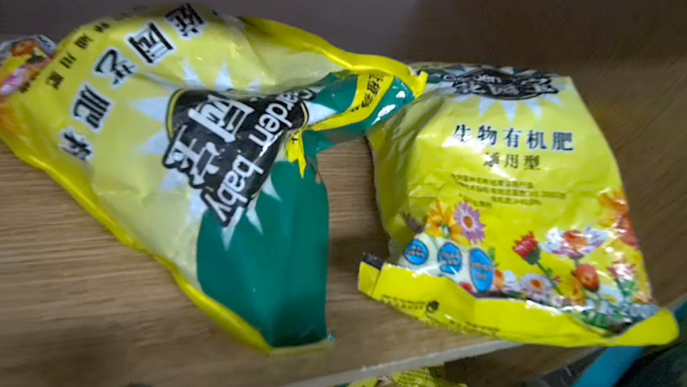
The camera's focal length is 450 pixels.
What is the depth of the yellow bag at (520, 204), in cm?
16.4
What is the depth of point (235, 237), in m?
0.12
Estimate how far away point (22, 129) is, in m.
0.14
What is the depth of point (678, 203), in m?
0.20
